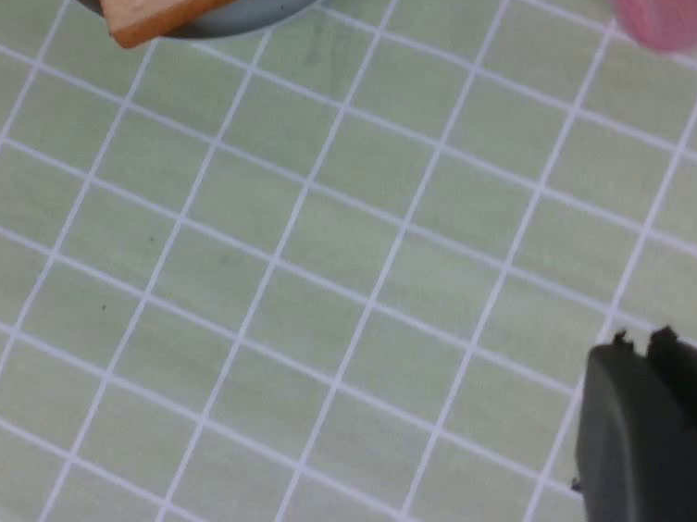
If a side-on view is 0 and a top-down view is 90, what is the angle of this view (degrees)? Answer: Around 86 degrees
